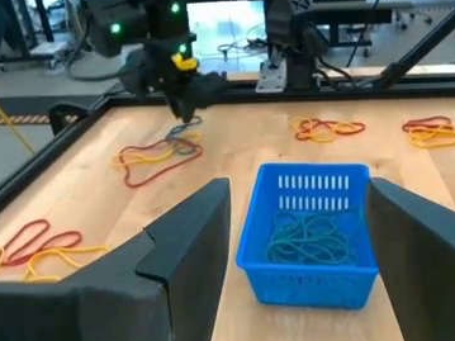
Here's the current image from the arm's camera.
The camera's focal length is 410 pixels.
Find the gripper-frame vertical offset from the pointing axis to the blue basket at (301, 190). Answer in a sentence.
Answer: It's 15.5cm down in the gripper's frame.
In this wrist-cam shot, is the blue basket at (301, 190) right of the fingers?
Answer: yes
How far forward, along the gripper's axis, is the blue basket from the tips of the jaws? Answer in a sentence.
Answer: That'd be 29.8cm.
